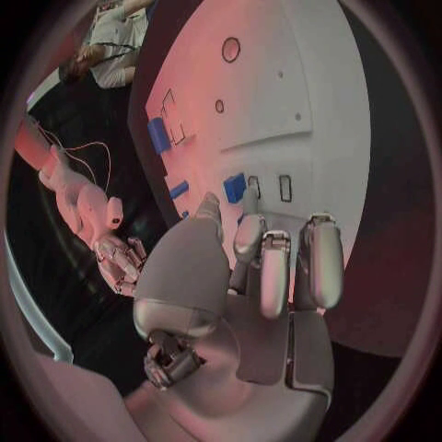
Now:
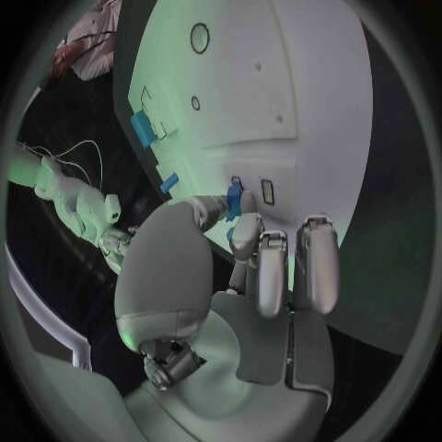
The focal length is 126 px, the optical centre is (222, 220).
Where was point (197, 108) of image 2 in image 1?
[220, 110]
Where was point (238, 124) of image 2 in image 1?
[259, 124]
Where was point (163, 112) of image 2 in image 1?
[184, 116]
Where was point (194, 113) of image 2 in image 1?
[217, 116]
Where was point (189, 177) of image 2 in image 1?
[199, 184]
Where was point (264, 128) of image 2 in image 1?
[283, 126]
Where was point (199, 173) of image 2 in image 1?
[212, 179]
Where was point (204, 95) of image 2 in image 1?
[229, 99]
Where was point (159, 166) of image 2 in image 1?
[168, 176]
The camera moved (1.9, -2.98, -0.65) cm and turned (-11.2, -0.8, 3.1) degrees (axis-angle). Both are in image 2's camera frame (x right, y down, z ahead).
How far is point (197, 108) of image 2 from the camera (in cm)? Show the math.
Same point in image 1: (220, 110)
Lens distortion: too large to triangulate
Depth by eye ≈ 10.6 cm
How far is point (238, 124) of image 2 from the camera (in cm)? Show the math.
Same point in image 1: (259, 124)
Lens distortion: too large to triangulate
Depth by eye ≈ 9.2 cm
